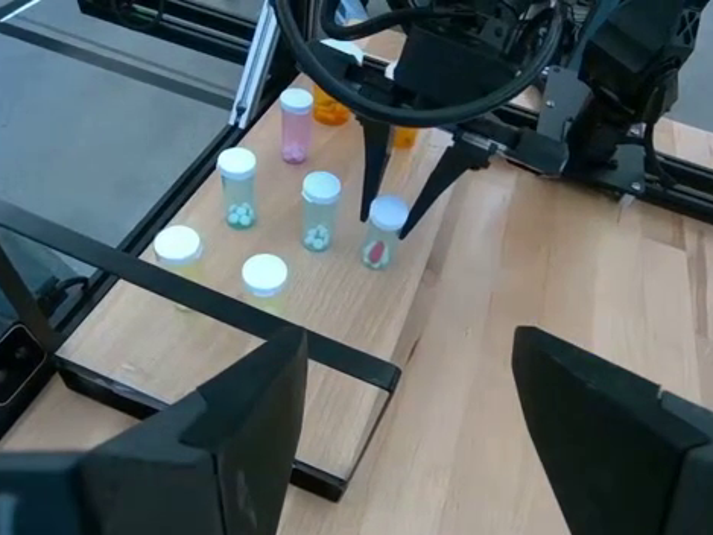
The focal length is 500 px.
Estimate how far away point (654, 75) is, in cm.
44.8
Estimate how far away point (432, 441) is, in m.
0.355
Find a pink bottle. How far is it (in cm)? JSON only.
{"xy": [297, 98], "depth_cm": 39.9}
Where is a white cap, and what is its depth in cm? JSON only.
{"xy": [263, 271], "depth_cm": 29.1}
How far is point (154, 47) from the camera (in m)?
1.960
